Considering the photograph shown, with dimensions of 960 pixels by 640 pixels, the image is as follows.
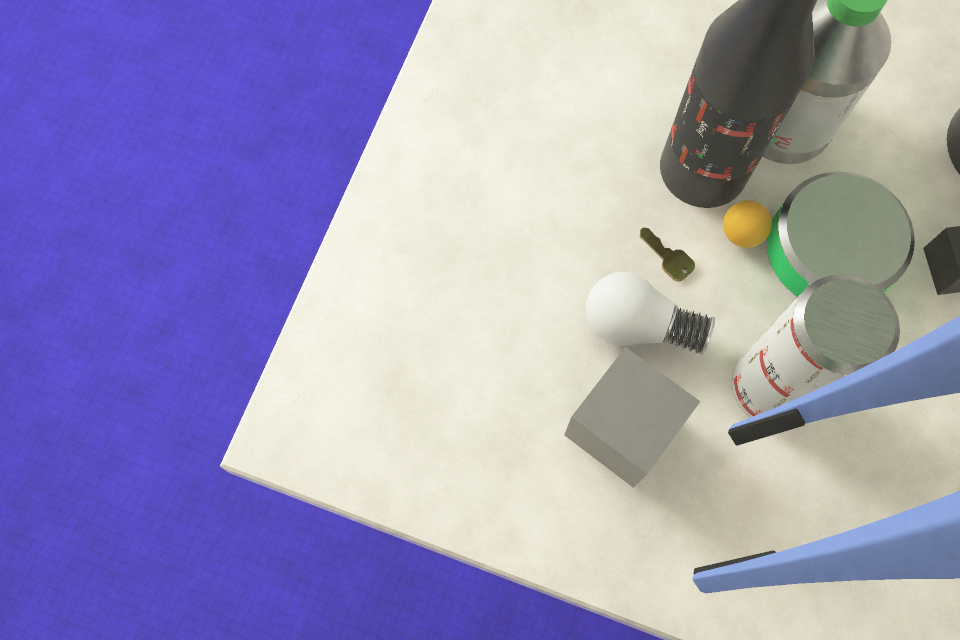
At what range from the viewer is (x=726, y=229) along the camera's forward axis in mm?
622

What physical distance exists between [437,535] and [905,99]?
438mm

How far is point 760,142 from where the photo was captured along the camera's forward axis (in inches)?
22.29

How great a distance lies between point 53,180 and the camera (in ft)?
5.25

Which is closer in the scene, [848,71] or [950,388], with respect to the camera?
[950,388]

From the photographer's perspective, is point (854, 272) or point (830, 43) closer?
point (830, 43)

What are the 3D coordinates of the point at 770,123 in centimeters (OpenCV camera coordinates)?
(16.4, -11.1, 54.5)

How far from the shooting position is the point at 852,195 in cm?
61.0

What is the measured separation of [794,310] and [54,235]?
138.3 centimetres

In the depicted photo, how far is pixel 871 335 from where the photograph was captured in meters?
0.48

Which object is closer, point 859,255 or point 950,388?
point 950,388

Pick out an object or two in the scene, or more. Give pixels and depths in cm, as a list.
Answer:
- ball (747, 224): 61.1 cm
- bulb (643, 315): 57.9 cm

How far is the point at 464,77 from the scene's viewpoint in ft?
2.23

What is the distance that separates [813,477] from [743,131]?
21.4 centimetres

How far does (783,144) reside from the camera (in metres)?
0.63

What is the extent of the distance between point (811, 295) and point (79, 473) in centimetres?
125.5

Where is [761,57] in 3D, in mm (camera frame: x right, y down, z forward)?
(145, -135, 495)

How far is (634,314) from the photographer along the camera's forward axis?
577 mm
